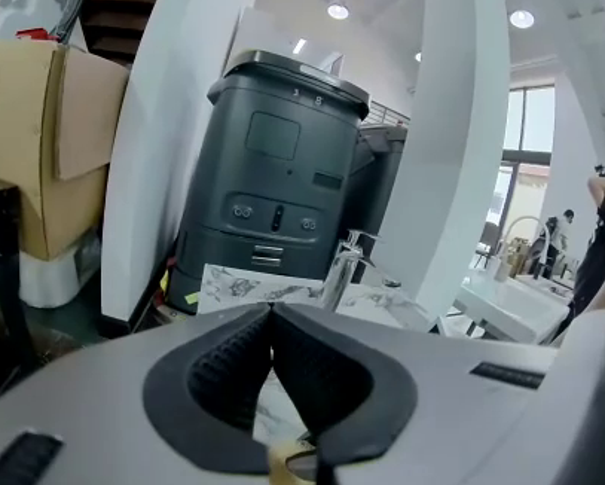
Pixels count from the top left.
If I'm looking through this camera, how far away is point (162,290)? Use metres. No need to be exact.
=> 0.75 metres
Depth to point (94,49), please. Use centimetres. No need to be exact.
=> 104 centimetres
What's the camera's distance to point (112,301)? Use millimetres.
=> 572 millimetres
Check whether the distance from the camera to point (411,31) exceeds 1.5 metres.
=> yes
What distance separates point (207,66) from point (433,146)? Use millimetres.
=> 1025 millimetres
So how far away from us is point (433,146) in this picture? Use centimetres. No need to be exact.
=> 58 centimetres
